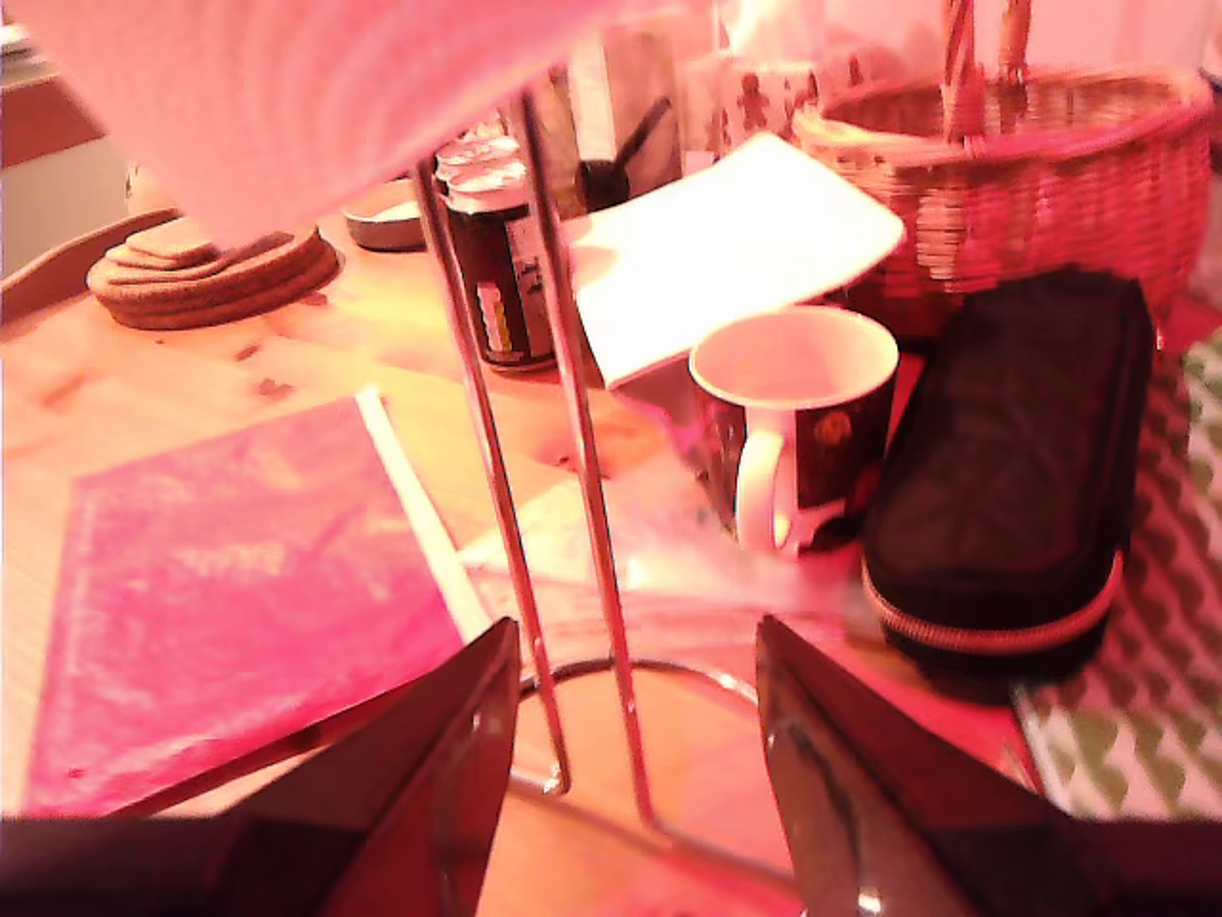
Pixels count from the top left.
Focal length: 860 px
<question>Edge to edge, how wide is the mug @ column 795, row 383 (mm)? Reply in plain English.</question>
<answer>Maybe 73mm.</answer>
<question>Estimate, in the real 3D scene, the distance from the mug @ column 795, row 383 to the wicker basket @ column 1020, row 172. In mm, please. Reply in plain English.</question>
<answer>I get 156mm.</answer>
<question>Would you say the wicker basket or the pink cloth @ column 270, row 109 is farther from the camera? Reply in plain English.</question>
<answer>I think the wicker basket.</answer>
